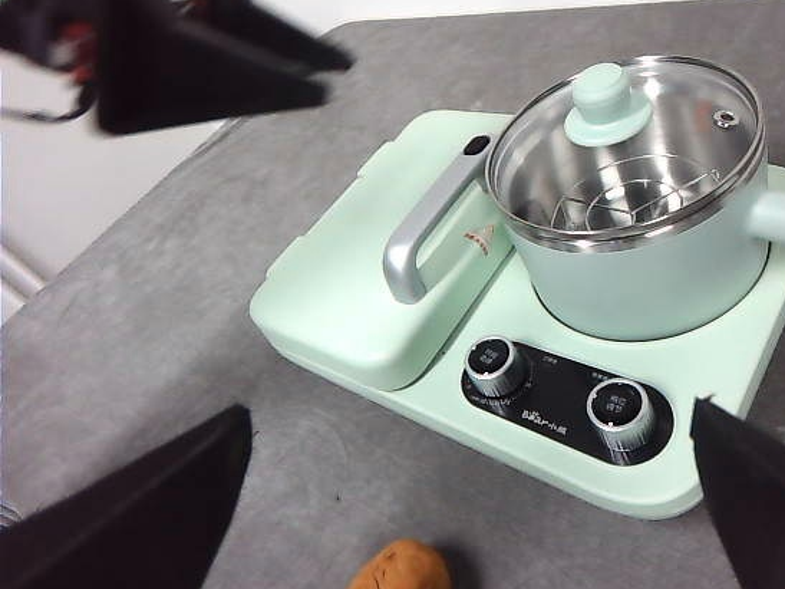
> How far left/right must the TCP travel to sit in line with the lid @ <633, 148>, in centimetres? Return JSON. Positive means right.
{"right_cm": 8.9}
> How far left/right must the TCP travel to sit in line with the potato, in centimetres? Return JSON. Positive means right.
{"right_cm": -3.5}
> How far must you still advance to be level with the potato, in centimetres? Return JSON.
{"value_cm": 16.2}
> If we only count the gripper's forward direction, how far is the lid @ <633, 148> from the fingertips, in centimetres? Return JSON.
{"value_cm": 25.2}
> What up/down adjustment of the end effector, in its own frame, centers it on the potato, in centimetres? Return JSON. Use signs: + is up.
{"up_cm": -21.1}
